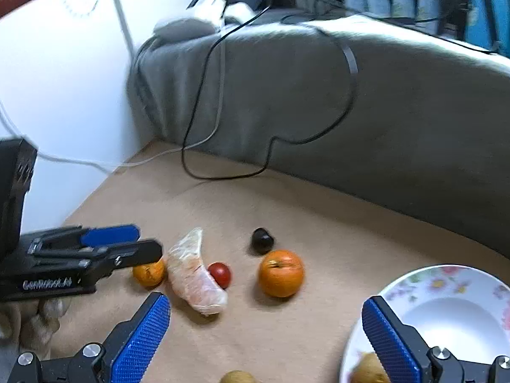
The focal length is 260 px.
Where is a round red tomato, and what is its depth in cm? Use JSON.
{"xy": [220, 272], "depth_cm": 23.7}
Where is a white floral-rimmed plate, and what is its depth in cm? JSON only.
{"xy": [460, 309], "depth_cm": 16.8}
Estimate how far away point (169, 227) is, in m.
0.31
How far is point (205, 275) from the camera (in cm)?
23.2
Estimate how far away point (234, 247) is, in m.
0.28
